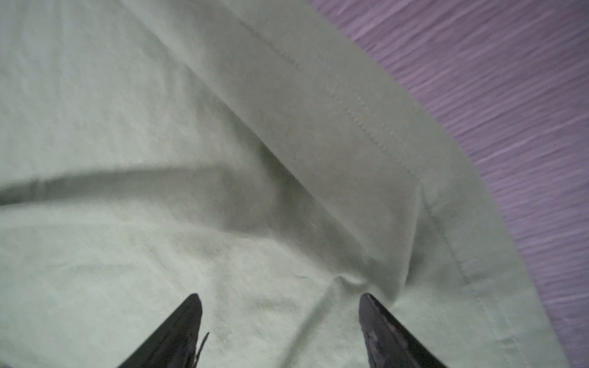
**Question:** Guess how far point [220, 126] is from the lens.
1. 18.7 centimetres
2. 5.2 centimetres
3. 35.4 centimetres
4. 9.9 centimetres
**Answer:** 4

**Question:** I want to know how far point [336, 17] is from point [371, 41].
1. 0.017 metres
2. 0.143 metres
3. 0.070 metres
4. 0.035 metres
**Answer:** 1

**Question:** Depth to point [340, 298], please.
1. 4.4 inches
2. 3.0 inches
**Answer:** 1

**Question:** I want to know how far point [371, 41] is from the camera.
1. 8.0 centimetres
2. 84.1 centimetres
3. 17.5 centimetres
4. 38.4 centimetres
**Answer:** 1

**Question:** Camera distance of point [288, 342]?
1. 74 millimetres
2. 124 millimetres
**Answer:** 2

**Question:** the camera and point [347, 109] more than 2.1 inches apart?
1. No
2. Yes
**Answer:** 2

